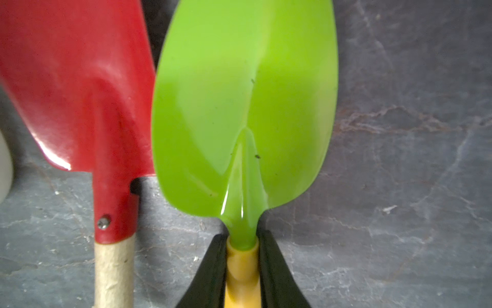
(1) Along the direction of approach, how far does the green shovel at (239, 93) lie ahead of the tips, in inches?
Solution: Around 0.3 inches to go.
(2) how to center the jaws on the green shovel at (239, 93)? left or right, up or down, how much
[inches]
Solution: You'd go 0.1 inches to the left and 3.0 inches up.
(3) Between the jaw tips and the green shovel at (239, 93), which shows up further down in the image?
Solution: The jaw tips are further down in the image.
